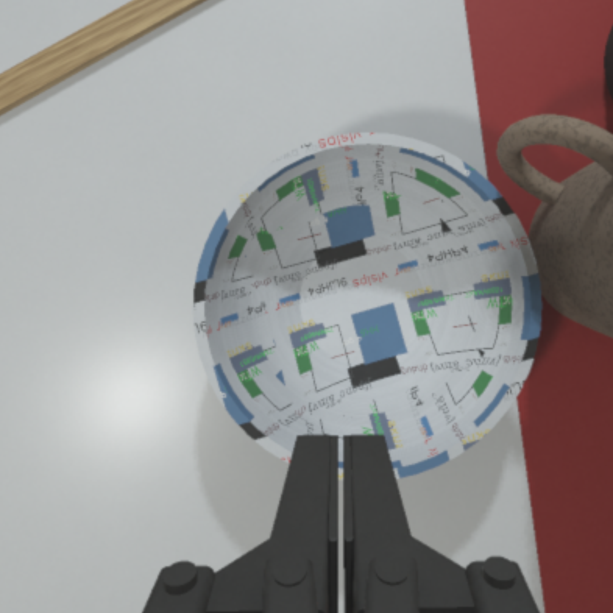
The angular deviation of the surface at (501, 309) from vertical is 32 degrees.
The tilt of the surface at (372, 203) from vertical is 44 degrees.
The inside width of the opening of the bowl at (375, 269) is 13.2 centimetres.
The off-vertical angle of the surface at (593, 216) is 2 degrees.
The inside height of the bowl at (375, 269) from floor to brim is 4.7 centimetres.
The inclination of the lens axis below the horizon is 85 degrees.
